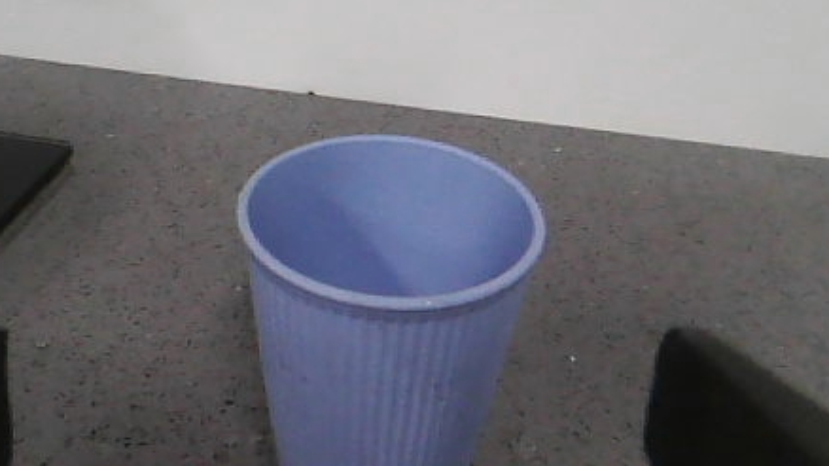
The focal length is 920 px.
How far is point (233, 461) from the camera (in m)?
0.307
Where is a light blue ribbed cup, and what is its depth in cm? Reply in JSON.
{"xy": [385, 338], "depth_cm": 22.0}
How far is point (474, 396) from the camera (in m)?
0.243
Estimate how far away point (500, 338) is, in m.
0.237
